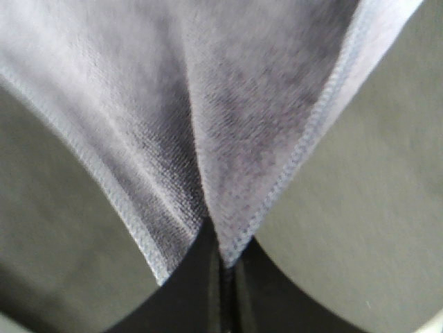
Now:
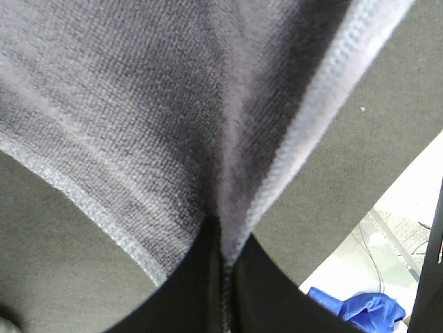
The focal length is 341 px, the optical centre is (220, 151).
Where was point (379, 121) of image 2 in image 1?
[377, 316]
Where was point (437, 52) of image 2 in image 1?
[415, 287]
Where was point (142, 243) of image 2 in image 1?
moved
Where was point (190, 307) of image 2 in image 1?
on the gripper
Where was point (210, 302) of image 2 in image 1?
on the gripper
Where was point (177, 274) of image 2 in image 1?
on the gripper
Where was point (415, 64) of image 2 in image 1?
[402, 289]
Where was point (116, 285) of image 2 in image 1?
out of view
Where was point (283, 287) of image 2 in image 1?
on the gripper
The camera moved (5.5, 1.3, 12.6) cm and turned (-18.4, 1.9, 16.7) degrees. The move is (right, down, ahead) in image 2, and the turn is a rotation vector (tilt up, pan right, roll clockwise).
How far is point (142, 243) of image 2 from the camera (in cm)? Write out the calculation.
In image 1: it moved, so can't triangulate
Estimated depth ≈ 13.7 cm
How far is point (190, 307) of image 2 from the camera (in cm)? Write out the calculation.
In image 1: it moves with the camera, so can't triangulate
Estimated depth ≈ 6.7 cm
